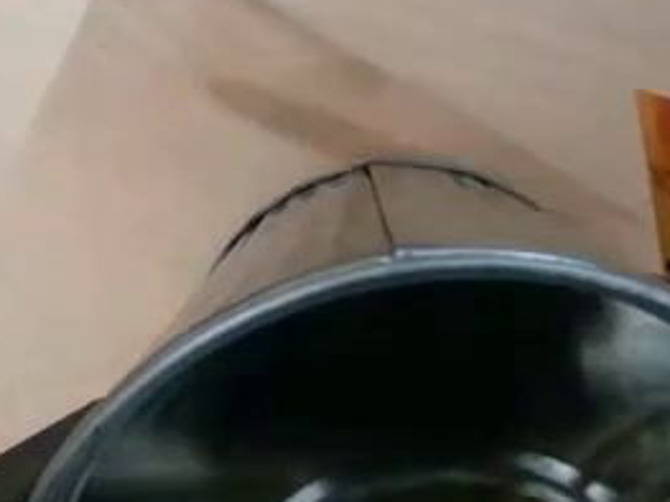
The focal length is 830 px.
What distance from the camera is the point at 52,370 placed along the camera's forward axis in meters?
0.15

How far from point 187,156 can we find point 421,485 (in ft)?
0.30

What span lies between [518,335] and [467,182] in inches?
2.96

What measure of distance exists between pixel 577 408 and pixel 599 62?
91mm

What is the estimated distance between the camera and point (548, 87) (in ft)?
0.47

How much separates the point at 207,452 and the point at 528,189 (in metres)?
0.09

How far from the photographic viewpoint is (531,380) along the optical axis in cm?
6.7

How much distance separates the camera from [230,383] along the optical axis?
0.222 feet

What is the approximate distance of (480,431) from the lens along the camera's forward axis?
68mm

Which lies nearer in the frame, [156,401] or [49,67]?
[156,401]

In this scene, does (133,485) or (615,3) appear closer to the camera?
(133,485)

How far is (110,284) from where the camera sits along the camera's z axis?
0.487 ft

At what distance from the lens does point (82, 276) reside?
5.84 inches

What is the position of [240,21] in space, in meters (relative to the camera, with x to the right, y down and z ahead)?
(-0.016, -0.038, 0.142)

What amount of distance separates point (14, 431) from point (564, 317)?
0.394 feet

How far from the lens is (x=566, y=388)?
0.220ft

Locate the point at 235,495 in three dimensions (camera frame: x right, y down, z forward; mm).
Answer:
(-8, 21, 70)

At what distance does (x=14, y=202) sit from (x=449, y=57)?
0.262 feet

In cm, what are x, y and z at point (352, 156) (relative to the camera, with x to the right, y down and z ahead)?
(0.3, -1.6, 14.5)

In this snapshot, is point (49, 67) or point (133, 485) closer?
point (133, 485)

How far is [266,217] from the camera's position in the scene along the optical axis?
0.14 m
